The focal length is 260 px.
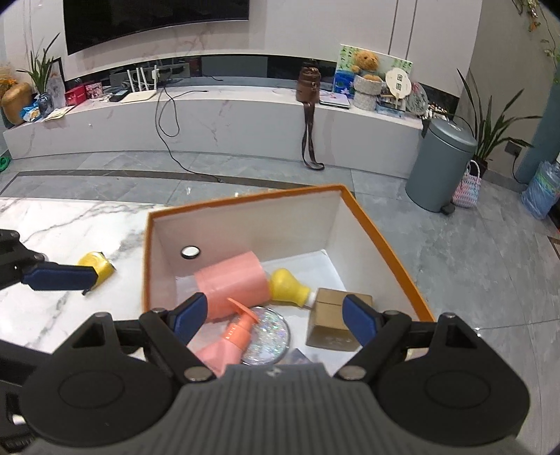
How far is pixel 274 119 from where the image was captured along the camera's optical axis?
111.0 centimetres

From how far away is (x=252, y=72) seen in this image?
1205mm

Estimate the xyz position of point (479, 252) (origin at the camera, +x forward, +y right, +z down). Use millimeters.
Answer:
(930, 923, 83)

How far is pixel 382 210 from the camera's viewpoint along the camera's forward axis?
106.1 centimetres

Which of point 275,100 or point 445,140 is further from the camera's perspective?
point 275,100

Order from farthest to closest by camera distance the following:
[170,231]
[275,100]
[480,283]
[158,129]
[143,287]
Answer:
1. [158,129]
2. [275,100]
3. [480,283]
4. [170,231]
5. [143,287]

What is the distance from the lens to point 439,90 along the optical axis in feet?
3.496

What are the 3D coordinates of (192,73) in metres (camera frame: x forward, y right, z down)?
(1.206, -0.468, -0.896)

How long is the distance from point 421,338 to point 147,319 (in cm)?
9.9

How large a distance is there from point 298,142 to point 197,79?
0.710 metres

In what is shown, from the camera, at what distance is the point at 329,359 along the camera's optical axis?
0.262 meters

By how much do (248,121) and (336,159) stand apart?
0.460 meters

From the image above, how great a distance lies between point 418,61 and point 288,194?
1317mm

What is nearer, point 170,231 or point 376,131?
point 170,231

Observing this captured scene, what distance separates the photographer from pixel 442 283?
0.819 meters

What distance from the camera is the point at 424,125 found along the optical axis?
0.986 m

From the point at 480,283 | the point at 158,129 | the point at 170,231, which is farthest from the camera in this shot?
the point at 158,129

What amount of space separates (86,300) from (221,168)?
39.19 inches

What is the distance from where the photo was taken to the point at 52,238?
0.342m

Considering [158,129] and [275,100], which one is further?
[158,129]

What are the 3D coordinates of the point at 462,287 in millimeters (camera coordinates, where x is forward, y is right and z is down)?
(805, 710, 204)

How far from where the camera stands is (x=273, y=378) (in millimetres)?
53

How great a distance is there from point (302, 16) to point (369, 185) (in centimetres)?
90.2
